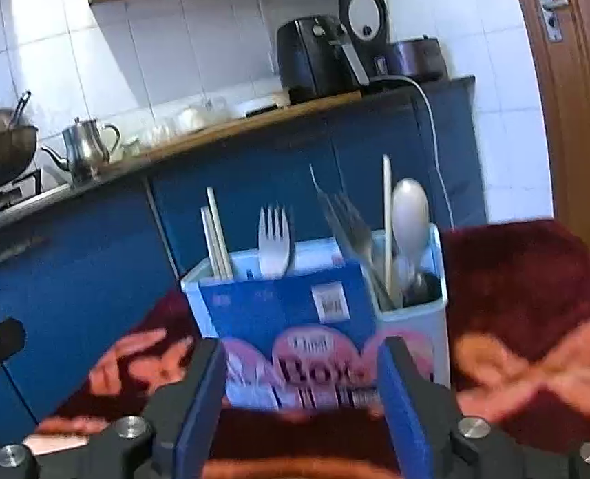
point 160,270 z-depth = 762 millimetres
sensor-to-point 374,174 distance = 1120 millimetres
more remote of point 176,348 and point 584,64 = point 584,64
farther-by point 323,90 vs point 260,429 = 930 millimetres
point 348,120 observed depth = 1038 millimetres
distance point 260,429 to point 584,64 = 1406 millimetres
